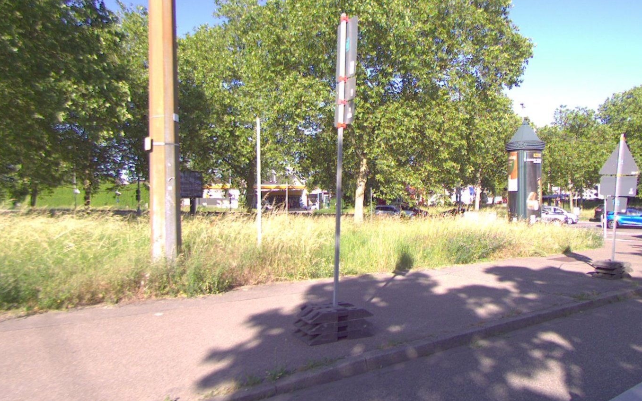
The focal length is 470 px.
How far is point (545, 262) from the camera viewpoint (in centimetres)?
1128

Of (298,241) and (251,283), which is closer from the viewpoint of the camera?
(251,283)

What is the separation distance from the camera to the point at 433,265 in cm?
1046

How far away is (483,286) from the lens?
27.0ft

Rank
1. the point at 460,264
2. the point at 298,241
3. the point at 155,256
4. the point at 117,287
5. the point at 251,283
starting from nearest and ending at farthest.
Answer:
the point at 117,287, the point at 155,256, the point at 251,283, the point at 298,241, the point at 460,264

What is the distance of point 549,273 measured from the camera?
980 centimetres

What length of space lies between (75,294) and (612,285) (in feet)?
29.6

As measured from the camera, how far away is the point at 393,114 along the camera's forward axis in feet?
82.9

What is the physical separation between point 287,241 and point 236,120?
2384 centimetres

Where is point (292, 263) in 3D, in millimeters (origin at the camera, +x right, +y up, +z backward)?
(-527, -1131, -8713)

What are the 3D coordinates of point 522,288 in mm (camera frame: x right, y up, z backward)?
(3491, -1476, -8056)

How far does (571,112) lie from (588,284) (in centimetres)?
6057

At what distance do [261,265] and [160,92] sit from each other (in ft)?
10.7

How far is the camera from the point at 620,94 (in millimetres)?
77583

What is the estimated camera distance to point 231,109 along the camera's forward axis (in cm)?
3045

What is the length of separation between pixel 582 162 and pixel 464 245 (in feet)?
187

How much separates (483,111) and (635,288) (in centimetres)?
2126

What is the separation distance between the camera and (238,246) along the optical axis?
8375 millimetres

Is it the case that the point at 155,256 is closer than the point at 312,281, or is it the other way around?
the point at 155,256

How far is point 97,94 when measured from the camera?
1658cm

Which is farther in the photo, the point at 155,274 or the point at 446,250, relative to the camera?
the point at 446,250

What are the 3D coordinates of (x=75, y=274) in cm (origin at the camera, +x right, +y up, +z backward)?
(-337, -98, -650)

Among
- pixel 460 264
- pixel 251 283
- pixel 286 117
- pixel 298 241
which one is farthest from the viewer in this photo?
pixel 286 117
